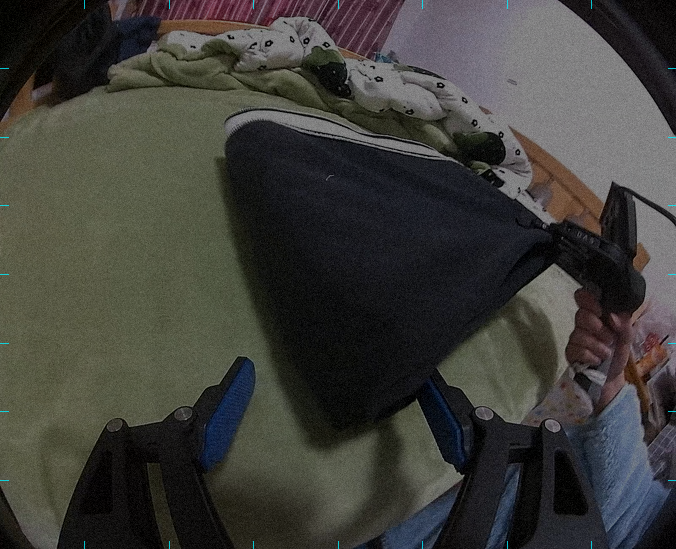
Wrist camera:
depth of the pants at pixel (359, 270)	5 in.
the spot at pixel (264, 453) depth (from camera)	3 in.
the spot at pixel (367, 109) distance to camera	25 in.
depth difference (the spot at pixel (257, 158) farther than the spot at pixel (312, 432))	2 in.
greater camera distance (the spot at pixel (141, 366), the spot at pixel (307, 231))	The spot at pixel (307, 231).
